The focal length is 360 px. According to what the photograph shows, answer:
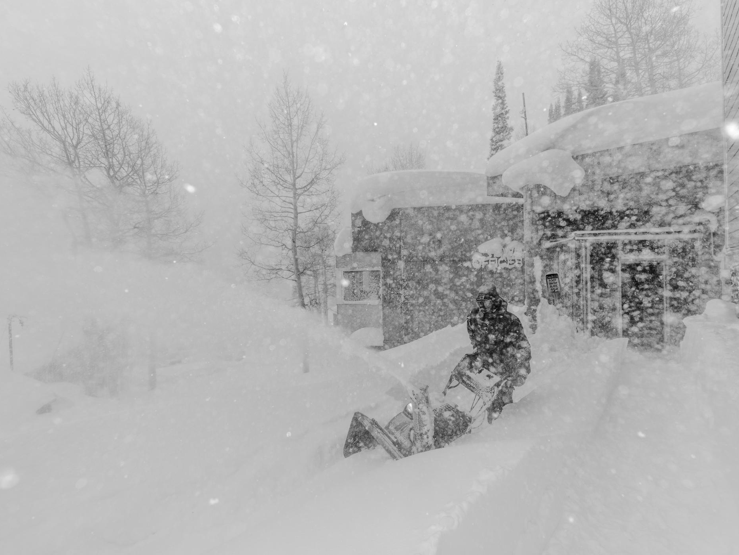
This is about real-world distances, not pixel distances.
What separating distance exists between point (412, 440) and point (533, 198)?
7.91m

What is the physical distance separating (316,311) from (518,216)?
1202 centimetres

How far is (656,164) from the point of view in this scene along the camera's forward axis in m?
8.24

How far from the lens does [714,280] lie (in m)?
8.16

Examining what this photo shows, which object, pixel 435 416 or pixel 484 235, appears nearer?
pixel 435 416

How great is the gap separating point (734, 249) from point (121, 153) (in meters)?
16.9

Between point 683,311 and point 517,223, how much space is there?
5.13m

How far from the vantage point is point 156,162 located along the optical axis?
13.6m

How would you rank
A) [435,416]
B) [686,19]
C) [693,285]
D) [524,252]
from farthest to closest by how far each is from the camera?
1. [686,19]
2. [524,252]
3. [693,285]
4. [435,416]

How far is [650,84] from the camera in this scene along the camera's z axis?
18.5 metres

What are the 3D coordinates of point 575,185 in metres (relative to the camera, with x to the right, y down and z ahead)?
(5.14, -2.27, 9.05)

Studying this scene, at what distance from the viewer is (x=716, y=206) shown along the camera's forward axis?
7.88 metres

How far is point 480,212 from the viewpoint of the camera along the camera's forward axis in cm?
1236

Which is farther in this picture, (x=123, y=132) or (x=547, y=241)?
(x=123, y=132)

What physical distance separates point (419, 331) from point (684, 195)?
25.7 ft

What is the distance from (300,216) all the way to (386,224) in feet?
11.2

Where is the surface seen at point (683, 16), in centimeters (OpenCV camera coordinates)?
(1408, -1163, 1632)

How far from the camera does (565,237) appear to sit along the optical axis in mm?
9368

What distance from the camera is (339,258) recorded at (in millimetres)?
14641

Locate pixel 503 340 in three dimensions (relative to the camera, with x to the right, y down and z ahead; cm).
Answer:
(180, 85, 489)

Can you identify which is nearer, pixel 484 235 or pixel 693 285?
pixel 693 285

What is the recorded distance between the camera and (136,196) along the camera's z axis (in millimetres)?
13009

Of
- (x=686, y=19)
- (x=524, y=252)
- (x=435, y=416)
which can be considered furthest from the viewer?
(x=686, y=19)
